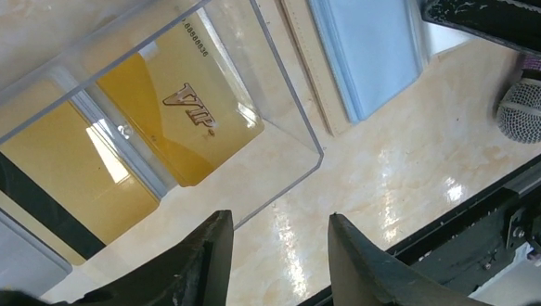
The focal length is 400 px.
is the point at (x=339, y=243) more distant from the lens than the point at (x=45, y=17) Answer: no
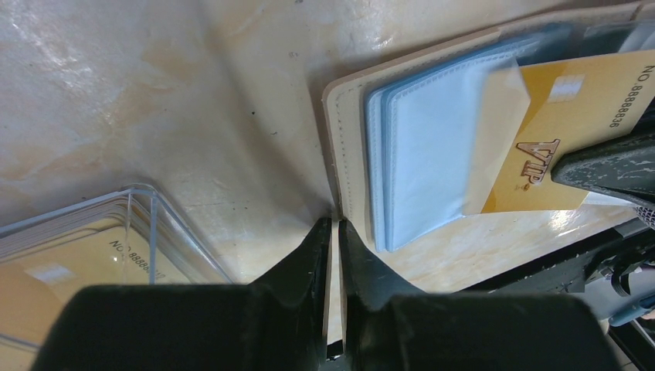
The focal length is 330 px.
is the point at (x=608, y=35) more distant from the lens than the point at (x=539, y=145) Answer: no
